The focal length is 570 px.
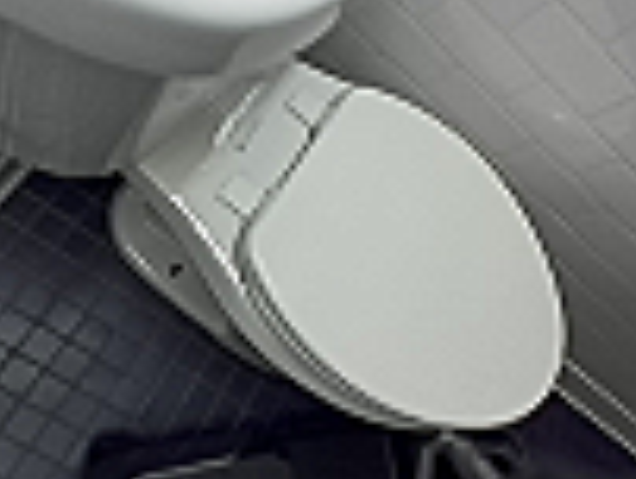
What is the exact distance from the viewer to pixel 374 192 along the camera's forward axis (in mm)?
651

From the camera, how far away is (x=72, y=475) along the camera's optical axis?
2.932 feet

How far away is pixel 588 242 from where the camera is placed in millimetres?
828

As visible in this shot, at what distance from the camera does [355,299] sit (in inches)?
24.25

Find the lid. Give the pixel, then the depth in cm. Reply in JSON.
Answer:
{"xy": [412, 261], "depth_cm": 65.7}

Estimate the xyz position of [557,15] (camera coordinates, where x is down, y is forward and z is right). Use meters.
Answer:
(-0.236, 0.580, 0.252)

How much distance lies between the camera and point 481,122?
751mm

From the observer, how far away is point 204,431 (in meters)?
0.990

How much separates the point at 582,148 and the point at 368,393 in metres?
0.408

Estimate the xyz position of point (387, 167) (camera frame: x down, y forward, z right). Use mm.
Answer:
(-86, 664, 82)

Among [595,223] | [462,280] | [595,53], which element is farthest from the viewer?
[595,223]

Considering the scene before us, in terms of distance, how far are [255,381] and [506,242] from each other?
0.555m

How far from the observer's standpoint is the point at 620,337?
3.200 ft

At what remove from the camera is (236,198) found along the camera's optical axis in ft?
1.966

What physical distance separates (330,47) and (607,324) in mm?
674

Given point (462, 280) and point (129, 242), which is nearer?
point (462, 280)

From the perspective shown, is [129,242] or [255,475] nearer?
[255,475]
